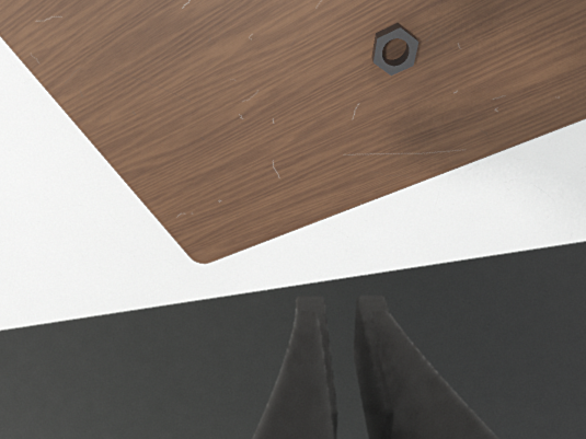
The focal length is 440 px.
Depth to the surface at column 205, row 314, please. Roughly 1825 millimetres
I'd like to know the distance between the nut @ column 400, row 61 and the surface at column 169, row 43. Roughly 154 millimetres
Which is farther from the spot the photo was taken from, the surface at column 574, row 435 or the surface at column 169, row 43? The surface at column 574, row 435
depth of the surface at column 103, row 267 Roughly 431 millimetres
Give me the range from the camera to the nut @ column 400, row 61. Roughly 285 millimetres
